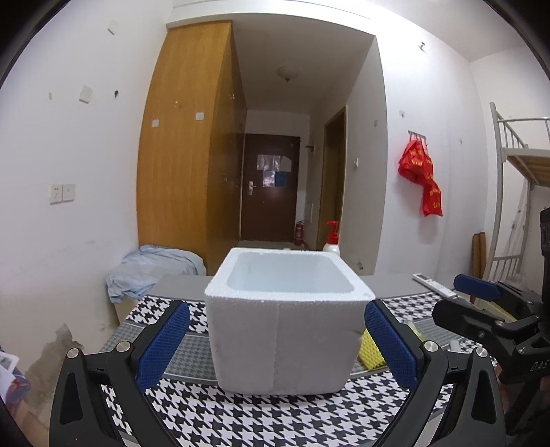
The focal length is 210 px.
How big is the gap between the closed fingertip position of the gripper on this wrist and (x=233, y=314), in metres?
0.086

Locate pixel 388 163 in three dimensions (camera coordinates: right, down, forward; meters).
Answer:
(0.811, -0.551, 1.317)

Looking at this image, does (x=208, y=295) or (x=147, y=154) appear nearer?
(x=208, y=295)

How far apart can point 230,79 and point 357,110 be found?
4.207ft

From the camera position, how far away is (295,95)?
2.799 meters

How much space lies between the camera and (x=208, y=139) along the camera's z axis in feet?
4.254

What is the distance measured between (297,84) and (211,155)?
6.622 feet

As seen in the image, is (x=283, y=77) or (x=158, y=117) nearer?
(x=158, y=117)

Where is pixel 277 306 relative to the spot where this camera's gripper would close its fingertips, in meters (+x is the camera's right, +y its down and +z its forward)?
(0.001, 0.029, 0.063)

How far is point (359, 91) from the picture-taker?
5.223 ft

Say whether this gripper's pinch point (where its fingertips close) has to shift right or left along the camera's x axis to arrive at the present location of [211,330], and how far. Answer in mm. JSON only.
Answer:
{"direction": "left", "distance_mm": 68}

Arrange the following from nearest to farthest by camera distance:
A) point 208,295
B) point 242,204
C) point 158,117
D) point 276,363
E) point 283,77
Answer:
point 208,295 < point 276,363 < point 158,117 < point 283,77 < point 242,204

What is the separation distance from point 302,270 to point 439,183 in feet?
5.839

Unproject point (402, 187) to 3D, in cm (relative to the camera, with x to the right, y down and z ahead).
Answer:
(94.4, -38.7, 136.3)

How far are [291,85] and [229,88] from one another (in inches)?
52.86

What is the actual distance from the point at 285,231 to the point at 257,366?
153.58 inches

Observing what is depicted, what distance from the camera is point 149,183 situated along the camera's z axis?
132.4cm

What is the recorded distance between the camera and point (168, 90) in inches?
45.71

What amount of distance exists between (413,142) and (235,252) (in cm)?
162.8

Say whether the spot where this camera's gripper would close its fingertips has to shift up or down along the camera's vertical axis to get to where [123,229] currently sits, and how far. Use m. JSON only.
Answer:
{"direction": "up", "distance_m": 0.102}

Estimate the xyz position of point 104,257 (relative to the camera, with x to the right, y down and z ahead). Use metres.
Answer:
(-1.052, 0.113, 0.976)

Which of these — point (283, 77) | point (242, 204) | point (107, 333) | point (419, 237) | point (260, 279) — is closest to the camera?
point (260, 279)

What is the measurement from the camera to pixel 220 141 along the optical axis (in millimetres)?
1659

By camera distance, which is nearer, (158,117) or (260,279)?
(260,279)

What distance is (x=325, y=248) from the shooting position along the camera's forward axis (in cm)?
48.5

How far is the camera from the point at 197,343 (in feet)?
1.070

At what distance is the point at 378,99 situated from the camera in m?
1.299
